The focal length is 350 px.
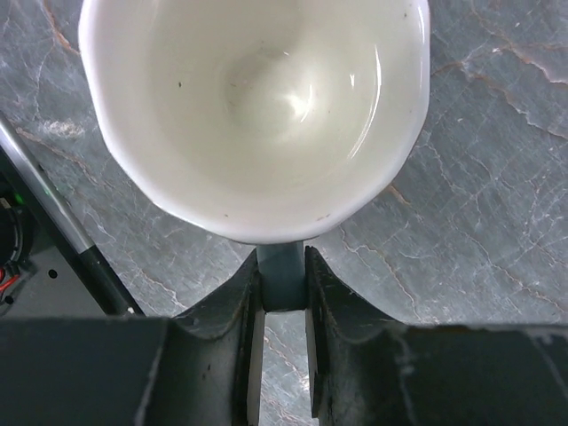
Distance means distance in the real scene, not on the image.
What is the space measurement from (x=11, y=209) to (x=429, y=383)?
9.97 inches

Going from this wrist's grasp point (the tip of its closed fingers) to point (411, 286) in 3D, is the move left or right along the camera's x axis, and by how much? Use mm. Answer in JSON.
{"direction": "right", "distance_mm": 76}

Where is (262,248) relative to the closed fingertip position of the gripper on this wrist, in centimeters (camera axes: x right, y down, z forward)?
(-0.7, -0.8, -3.0)

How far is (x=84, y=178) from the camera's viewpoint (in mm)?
213

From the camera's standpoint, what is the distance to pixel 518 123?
18.3cm

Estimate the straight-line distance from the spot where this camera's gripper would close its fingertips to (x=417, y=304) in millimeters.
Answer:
110

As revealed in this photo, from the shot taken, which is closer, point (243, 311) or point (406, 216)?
point (243, 311)

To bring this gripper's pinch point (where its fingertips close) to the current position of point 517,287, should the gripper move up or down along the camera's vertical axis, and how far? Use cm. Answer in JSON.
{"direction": "down", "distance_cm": 2.4}

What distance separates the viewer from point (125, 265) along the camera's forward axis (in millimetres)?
225

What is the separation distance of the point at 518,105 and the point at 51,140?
267 millimetres

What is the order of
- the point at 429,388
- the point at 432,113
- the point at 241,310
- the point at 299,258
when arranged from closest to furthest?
the point at 429,388 → the point at 241,310 → the point at 299,258 → the point at 432,113

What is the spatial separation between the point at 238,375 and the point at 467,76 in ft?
0.604

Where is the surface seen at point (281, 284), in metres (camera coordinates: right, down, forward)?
(-0.003, 0.024, 0.120)

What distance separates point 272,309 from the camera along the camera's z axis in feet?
0.391

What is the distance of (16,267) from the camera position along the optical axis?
223 mm

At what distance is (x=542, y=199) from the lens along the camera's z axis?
0.628 feet

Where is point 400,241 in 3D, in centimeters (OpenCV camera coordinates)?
(6.6, 1.6, 20.5)

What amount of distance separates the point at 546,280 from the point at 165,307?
0.236m

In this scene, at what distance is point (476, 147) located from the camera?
0.617 ft

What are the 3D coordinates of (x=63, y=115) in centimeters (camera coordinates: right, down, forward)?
(-13.4, -5.8, 20.4)

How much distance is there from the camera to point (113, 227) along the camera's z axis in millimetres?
219

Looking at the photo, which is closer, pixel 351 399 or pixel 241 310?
pixel 351 399

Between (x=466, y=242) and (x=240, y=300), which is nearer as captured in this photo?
(x=240, y=300)

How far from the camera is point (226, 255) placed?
0.217 m

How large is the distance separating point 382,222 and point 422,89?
0.374 ft

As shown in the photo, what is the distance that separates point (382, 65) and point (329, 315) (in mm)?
75

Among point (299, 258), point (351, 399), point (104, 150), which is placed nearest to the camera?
point (351, 399)
